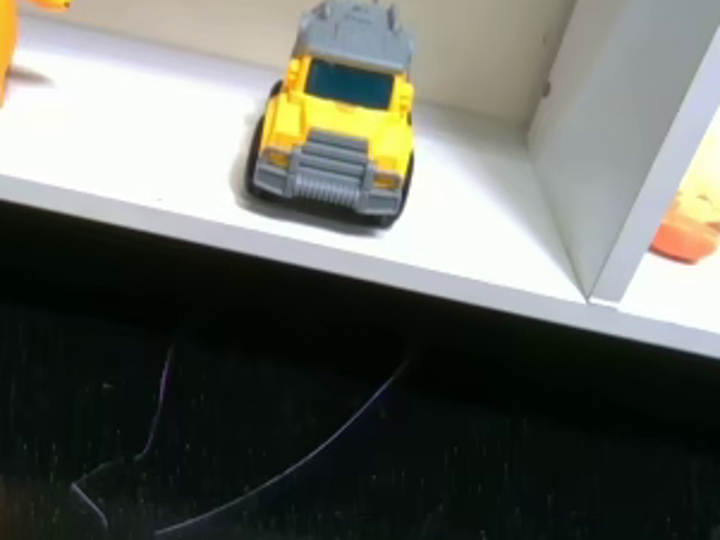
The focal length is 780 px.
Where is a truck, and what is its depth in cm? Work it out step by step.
Pixel: (331, 151)
Edges: (275, 88), (411, 122)
Size in the image = sqrt((411 - 275)^2 + (122 - 88)^2) = 140 px
Physical size: about 5.2 cm
Depth = focal length * physical size / size in the image = 780 * 5.2 / 140 = 29.0 cm
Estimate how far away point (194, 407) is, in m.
0.339
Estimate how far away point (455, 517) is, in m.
0.312
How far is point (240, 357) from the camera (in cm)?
37.4
